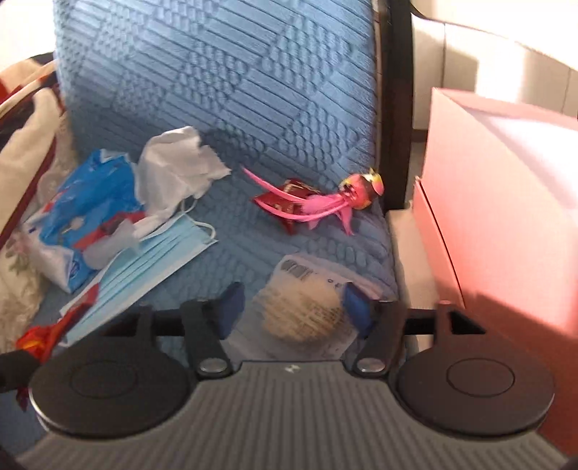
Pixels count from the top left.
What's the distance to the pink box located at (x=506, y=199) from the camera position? Approximately 94 mm.
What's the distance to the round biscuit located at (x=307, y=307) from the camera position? Approximately 163 mm.
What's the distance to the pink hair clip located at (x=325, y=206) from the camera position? Approximately 218 mm.
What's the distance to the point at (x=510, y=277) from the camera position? Approximately 88 mm.
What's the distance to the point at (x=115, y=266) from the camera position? Approximately 212 mm.
